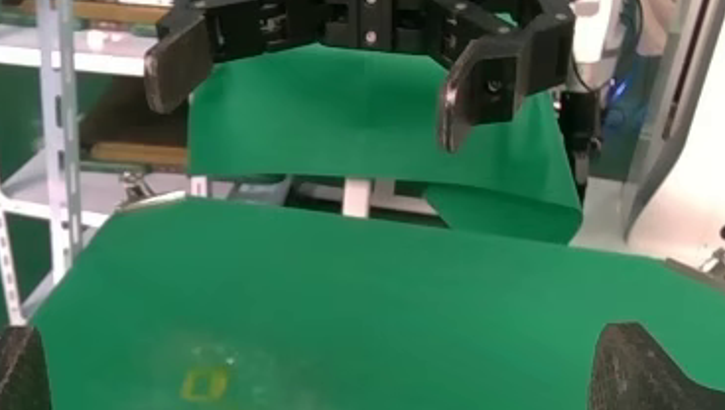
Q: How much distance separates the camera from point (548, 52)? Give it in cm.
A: around 31.8 cm
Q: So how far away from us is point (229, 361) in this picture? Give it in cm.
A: around 63.6 cm
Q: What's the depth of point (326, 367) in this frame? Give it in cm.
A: around 64.6 cm
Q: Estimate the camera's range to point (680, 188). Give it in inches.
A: around 78.0 in
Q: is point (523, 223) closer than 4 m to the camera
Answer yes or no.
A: yes
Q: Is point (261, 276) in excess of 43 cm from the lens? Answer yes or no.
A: yes
